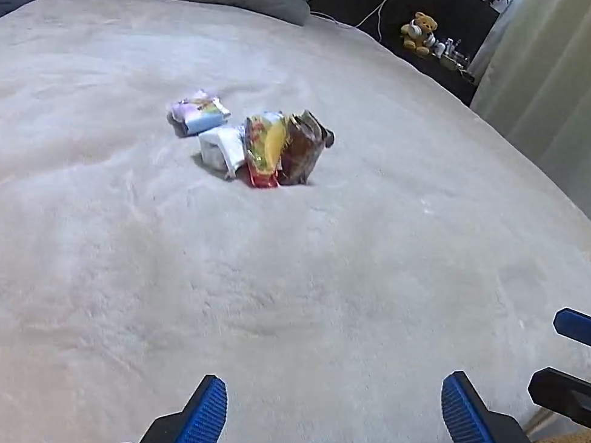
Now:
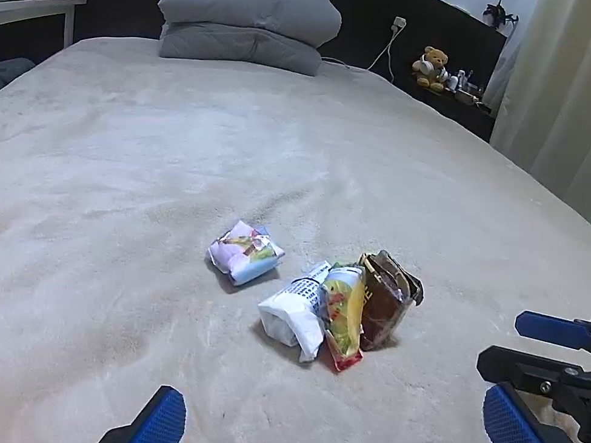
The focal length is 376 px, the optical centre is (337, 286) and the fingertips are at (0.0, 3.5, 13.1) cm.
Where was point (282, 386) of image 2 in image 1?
[205, 187]
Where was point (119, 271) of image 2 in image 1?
[99, 112]
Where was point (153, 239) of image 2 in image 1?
[129, 98]
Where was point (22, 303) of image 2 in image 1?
[21, 127]
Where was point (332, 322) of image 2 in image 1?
[252, 144]
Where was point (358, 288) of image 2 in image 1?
[279, 128]
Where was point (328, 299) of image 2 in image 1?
[251, 126]
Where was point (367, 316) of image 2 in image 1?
[286, 155]
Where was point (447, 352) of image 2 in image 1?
[354, 197]
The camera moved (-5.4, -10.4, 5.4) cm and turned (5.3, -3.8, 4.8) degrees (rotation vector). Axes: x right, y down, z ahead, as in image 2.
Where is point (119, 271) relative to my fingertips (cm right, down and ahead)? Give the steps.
Same point in image 1: (99, 112)
Lens distortion: too large to triangulate
Estimated depth ≈ 24.5 cm
Right of the camera ≈ -16.1 cm
Down from the camera ≈ -1.2 cm
Offset = (right, down, depth) − fingertips = (-16.1, -1.2, 24.5) − (0.0, 3.5, 13.1) = (-16.1, -4.7, 11.4) cm
Between the fingers? no
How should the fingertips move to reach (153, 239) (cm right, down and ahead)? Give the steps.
Same point in image 1: (129, 98)
Lens distortion: too large to triangulate
Estimated depth ≈ 27.9 cm
Right of the camera ≈ -15.0 cm
Down from the camera ≈ -3.9 cm
Offset = (right, down, depth) − fingertips = (-15.0, -3.9, 27.9) − (0.0, 3.5, 13.1) = (-15.0, -7.4, 14.8) cm
Between the fingers? no
